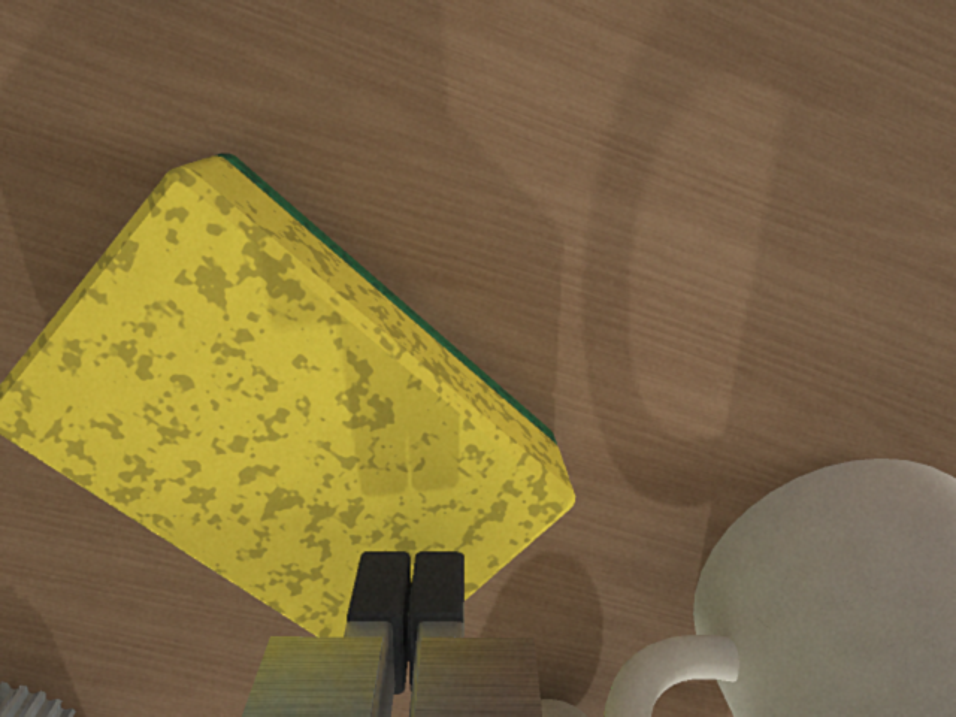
Depth aside, aligning with the sponge needs a move of 2.5cm left and 3.3cm up.
With respect to the fingers, the point at (776,329) is located on the right.
Compared with the jaws, the point at (811,575) is off to the right.
From the lens, the point at (811,575) is about 15.0cm away.
To center on the point at (660,11), the arm must translate right.
The sponge lies ahead of the gripper tips, along the gripper axis, by 1.2cm.
Along the gripper's pointing direction, the point at (660,11) lies ahead of the fingertips by 4.5cm.
